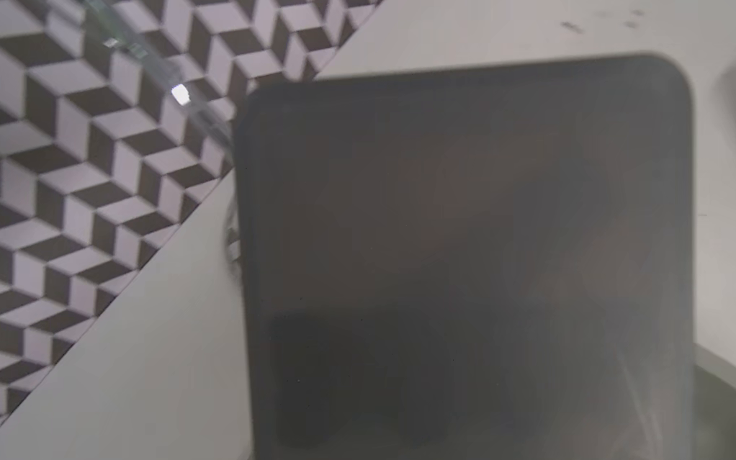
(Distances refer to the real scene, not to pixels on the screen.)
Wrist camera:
(1) how far is it the spot at pixel (502,155) to the spot at pixel (528,13)
Round it. Write numbers in words.
Solution: Thirty-seven centimetres
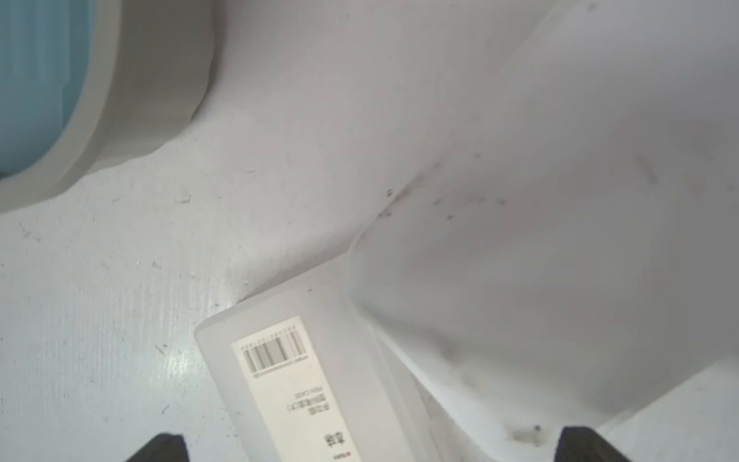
(2) how far is it the spot at pixel (278,420) to the spot at pixel (252,23)
Round it. Write numbers in words.
Solution: Fifteen centimetres
